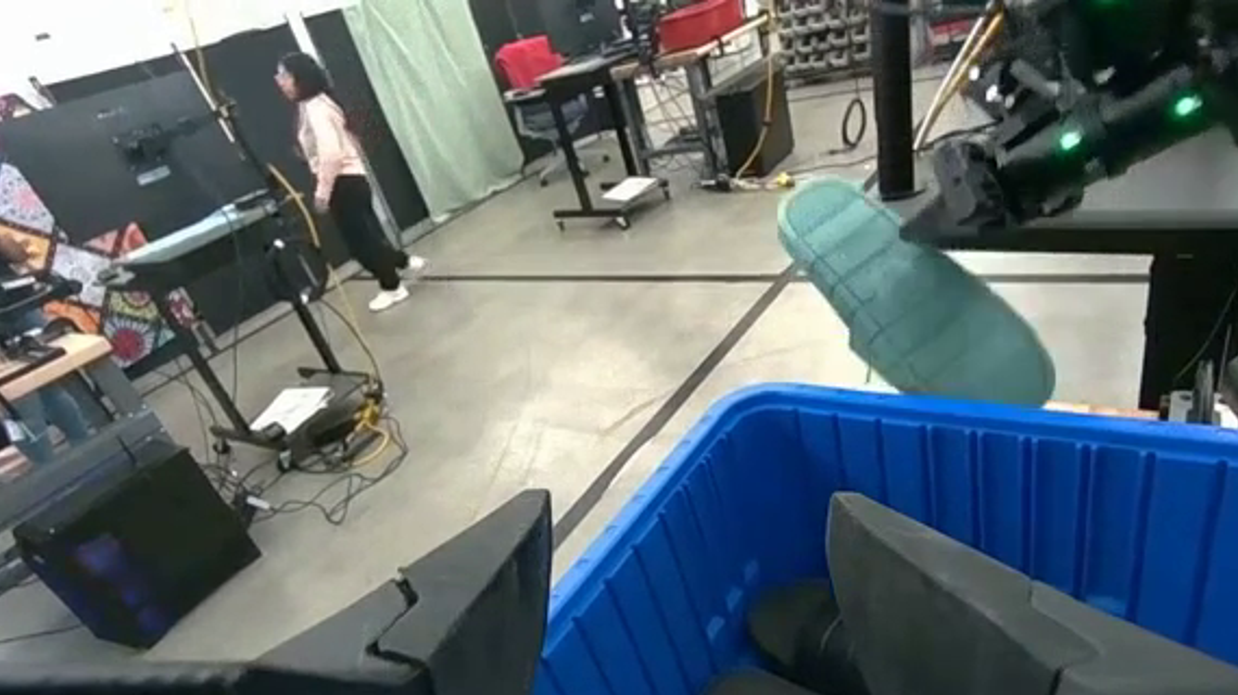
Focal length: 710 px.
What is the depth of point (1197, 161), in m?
0.78
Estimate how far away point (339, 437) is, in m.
3.07
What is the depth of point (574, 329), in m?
3.31
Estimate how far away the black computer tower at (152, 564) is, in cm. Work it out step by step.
Actual size: about 50.7 cm
Opposite edges: (89, 485), (188, 609)
Size in pixels = sqrt((188 - 89)^2 + (609 - 485)^2) = 159 px
Distance = focal length * actual size / size in pixels = 710 * 50.7 / 159 = 226.4 cm
